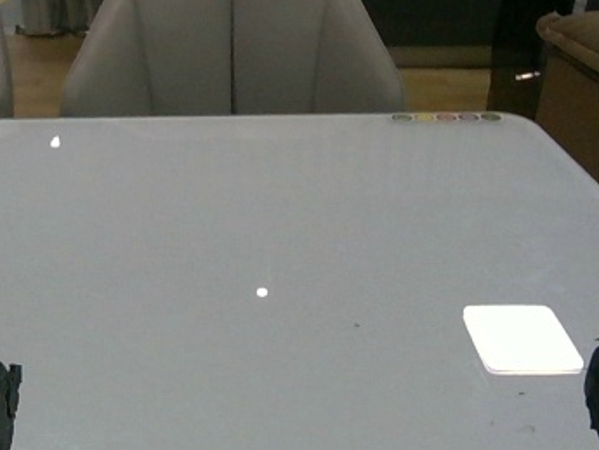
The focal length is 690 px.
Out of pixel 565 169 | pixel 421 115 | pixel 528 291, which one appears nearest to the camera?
pixel 528 291

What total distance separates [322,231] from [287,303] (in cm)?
11.6

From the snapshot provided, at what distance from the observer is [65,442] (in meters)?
0.411

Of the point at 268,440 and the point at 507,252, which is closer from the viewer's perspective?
the point at 268,440

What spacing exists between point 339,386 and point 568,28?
1446 mm

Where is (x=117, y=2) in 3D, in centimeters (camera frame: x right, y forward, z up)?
(-25.6, 94.2, 31.2)

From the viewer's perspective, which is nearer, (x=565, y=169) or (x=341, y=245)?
(x=341, y=245)

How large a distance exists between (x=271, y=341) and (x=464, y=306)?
6.25 inches

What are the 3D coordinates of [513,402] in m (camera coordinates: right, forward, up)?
(0.138, 0.473, -0.116)

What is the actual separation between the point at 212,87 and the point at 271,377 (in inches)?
23.81

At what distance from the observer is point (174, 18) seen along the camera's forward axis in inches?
37.98

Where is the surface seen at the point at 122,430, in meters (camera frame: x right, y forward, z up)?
(-0.111, 0.424, -0.128)

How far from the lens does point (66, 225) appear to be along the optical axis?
0.639 m

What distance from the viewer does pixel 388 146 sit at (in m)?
0.825

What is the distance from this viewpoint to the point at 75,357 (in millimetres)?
479

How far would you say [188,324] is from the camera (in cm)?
52.0

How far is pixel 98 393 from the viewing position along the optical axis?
17.67 inches

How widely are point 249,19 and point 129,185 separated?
382mm

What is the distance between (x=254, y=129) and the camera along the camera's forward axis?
85.1 cm

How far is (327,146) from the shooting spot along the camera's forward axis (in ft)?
2.688

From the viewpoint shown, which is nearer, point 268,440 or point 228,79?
point 268,440

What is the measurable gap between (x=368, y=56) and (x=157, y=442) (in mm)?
675

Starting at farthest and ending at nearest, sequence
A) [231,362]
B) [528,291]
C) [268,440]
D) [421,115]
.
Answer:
1. [421,115]
2. [528,291]
3. [231,362]
4. [268,440]
